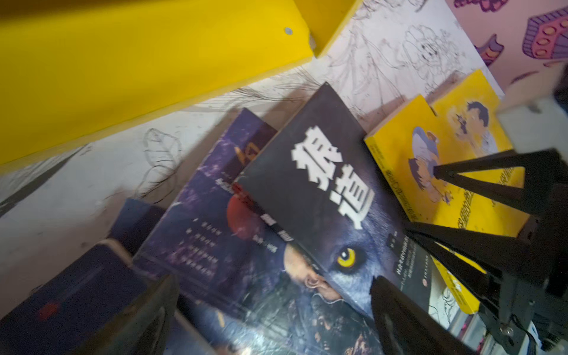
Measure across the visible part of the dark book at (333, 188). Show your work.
Actual size ≈ 21.3 cm
Edges: (277, 134), (430, 282)
Apparent size = sqrt((430 - 277)^2 + (282 - 134)^2) = 213 px
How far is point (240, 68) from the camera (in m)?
0.21
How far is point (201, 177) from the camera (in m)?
0.15
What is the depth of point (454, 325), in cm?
23.8
